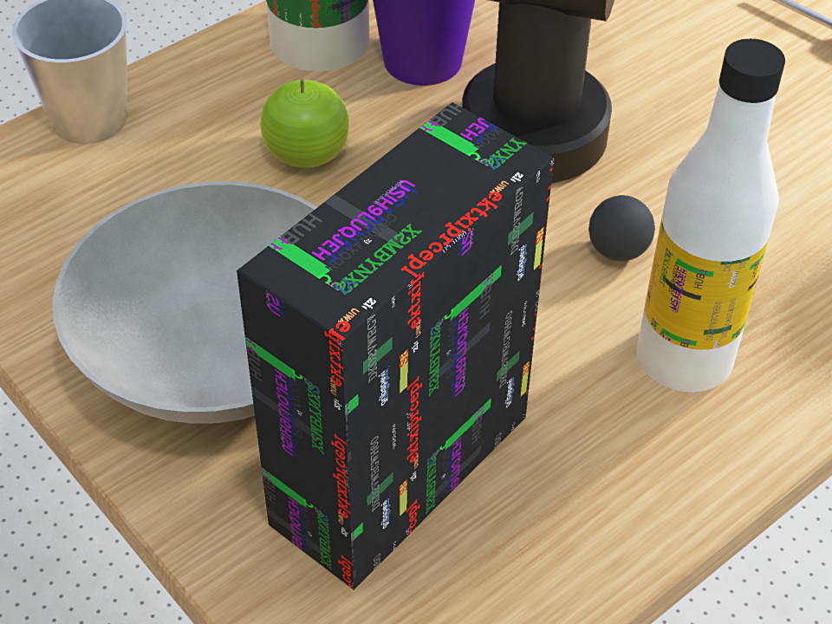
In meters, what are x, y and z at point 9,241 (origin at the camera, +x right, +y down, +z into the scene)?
(-0.269, -0.047, 0.940)

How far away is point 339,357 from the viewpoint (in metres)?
0.623

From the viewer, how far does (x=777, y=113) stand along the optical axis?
1.033 m

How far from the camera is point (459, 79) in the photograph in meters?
1.055

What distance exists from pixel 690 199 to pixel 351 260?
0.214 metres

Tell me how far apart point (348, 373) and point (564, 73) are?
1.235 feet

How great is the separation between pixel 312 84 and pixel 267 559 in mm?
343

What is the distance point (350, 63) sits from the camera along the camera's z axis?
1.065 meters

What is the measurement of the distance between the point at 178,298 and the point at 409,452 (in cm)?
23.7

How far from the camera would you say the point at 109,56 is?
3.119 feet

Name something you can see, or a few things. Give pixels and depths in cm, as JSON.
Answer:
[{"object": "ball", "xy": [621, 228], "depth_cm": 90.2}, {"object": "cup", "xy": [82, 83], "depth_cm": 95.4}]

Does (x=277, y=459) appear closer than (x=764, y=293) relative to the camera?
Yes

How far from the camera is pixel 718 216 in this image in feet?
2.476

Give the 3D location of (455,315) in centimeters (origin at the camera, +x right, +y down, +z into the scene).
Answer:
(1.9, 0.1, 69.2)

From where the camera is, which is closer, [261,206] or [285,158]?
[261,206]

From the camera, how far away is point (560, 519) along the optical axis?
0.800 m

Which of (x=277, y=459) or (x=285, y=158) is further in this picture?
(x=285, y=158)

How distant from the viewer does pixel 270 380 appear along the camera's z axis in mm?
683
